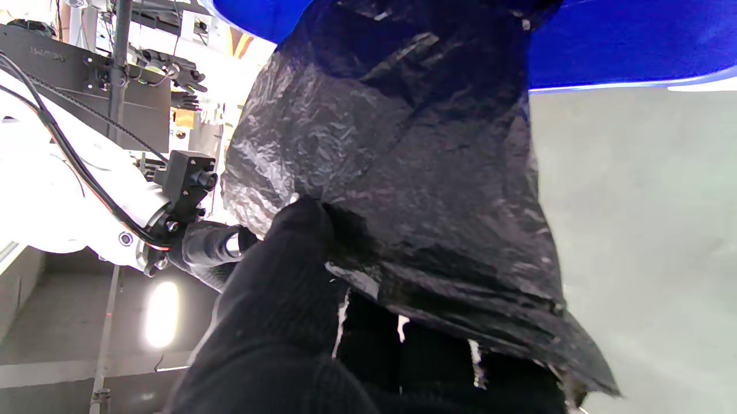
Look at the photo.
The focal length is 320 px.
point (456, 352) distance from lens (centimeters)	9.8
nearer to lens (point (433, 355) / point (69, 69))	point (433, 355)
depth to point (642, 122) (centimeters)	41.9
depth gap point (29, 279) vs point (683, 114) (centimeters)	318.8
